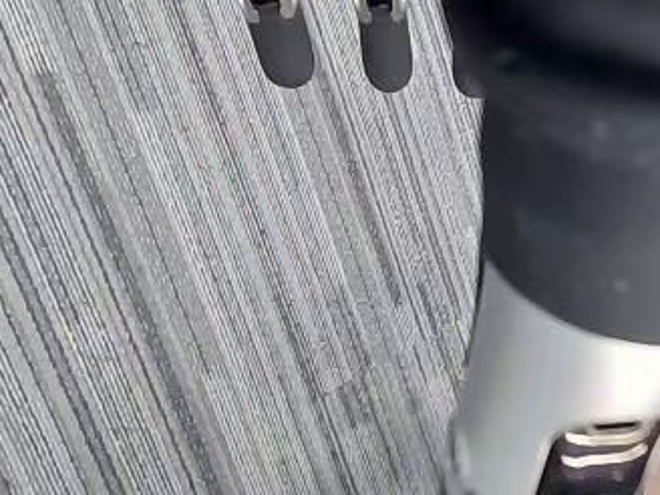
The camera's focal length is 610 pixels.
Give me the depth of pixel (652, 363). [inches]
2.5
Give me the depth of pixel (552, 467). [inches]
3.2
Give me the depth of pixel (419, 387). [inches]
28.4
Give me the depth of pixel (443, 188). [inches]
28.6
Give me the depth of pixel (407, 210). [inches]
27.8
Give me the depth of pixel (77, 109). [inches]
22.1
